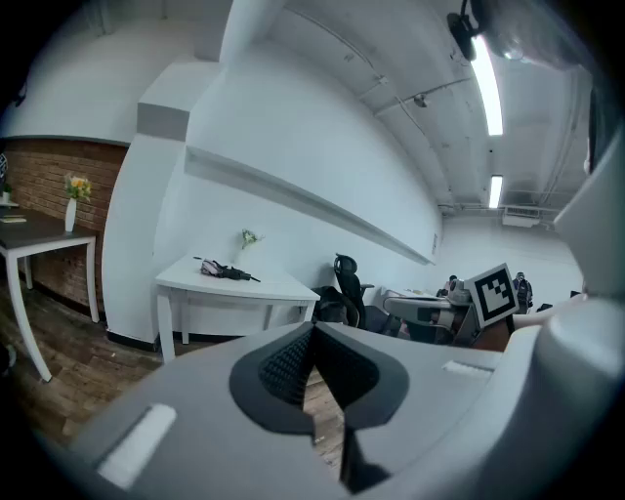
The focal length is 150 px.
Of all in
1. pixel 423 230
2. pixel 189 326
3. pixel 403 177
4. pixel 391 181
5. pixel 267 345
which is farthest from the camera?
pixel 423 230

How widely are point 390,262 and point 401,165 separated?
1670mm

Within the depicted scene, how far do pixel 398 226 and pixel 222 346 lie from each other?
252.0cm

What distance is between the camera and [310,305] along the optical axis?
2.731 ft

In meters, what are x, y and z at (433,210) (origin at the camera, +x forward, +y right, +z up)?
(3.147, 3.128, 1.002)

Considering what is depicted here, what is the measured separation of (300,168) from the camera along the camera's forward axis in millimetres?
1133

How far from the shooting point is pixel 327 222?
1.534 metres

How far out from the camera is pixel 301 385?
0.082m

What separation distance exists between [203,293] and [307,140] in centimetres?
136.2

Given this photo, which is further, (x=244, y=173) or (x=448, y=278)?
(x=448, y=278)

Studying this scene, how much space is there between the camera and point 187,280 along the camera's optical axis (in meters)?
0.501

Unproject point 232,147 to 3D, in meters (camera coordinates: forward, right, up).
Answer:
(0.837, -0.559, 0.708)

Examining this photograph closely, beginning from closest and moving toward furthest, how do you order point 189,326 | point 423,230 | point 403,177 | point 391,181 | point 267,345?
point 267,345 < point 189,326 < point 391,181 < point 403,177 < point 423,230

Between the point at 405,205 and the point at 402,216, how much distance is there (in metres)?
0.227

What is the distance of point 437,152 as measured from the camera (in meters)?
1.833

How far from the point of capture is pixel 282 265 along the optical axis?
132.1 centimetres

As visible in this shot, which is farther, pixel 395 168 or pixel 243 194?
pixel 395 168

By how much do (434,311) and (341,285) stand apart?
139.6 cm

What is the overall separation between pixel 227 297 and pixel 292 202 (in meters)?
0.984

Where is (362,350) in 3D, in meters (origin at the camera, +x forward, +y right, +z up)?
(0.067, 0.027, -0.054)

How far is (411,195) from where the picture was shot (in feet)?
7.642

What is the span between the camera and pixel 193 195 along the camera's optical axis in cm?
87.2

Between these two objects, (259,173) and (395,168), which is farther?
(395,168)
